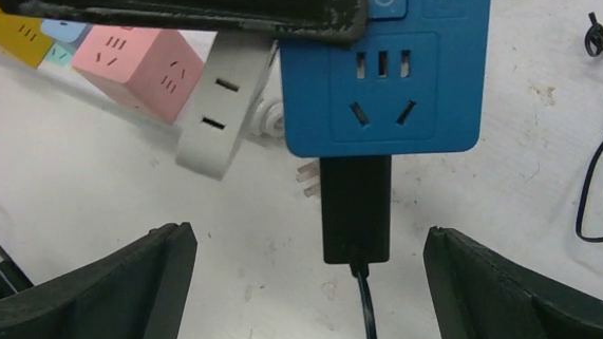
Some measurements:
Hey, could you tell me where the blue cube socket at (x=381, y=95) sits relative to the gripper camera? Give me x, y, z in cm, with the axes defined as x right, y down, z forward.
(1.8, -2.4, 13.2)

